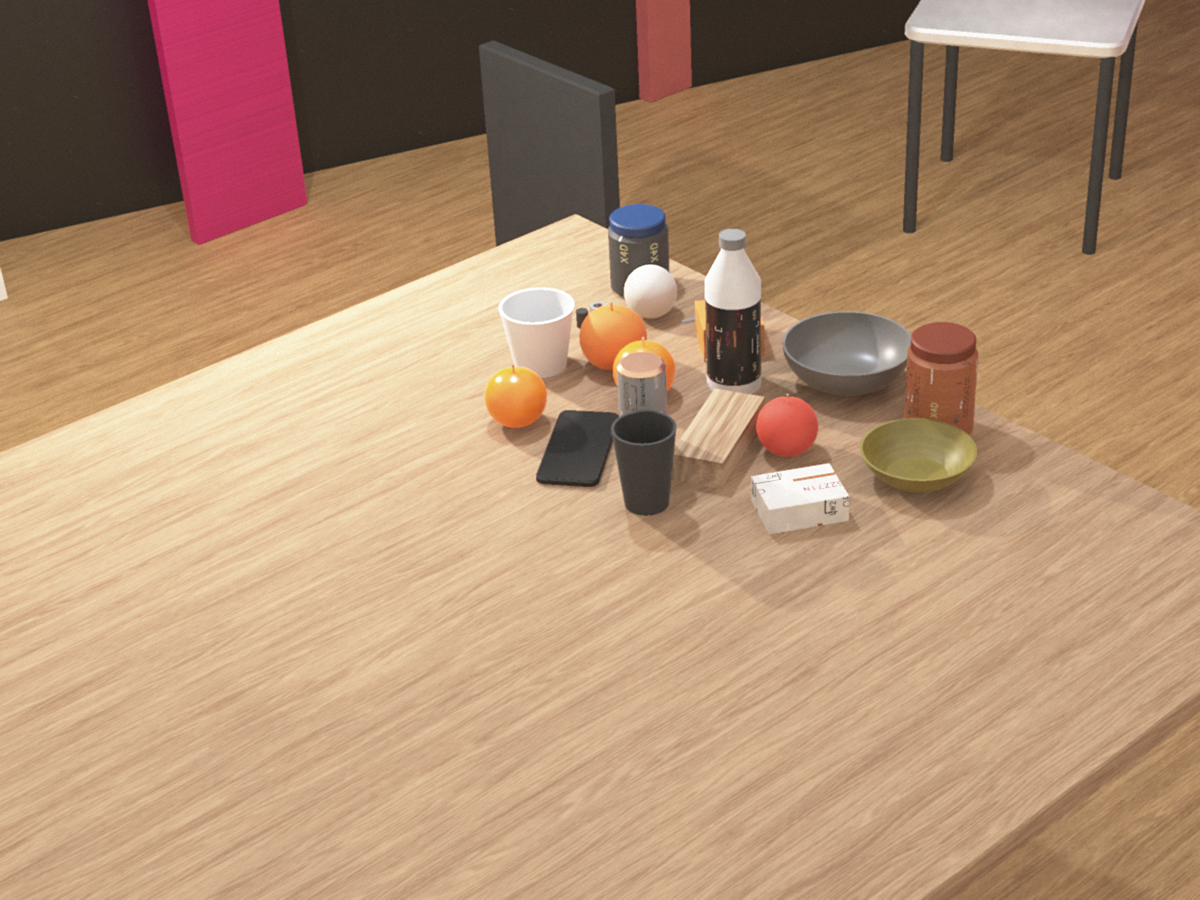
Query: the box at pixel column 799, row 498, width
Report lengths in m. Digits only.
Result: 0.10
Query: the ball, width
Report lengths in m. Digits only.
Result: 0.07
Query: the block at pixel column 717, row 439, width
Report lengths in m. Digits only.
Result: 0.07
